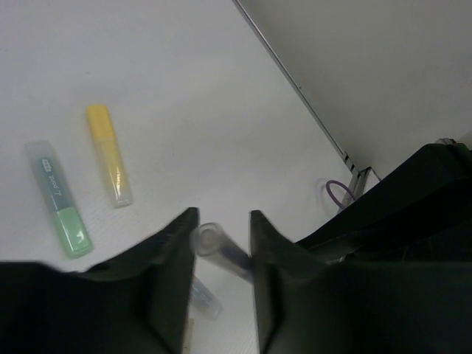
front-most of the yellow marker located at column 100, row 123, the green marker located at column 71, row 230: the green marker
the yellow marker located at column 100, row 123 width: 2.2 cm
distance the yellow marker located at column 100, row 123 to the green marker located at column 71, row 230: 12.1 cm
real length of the yellow marker located at column 100, row 123: 11.7 cm
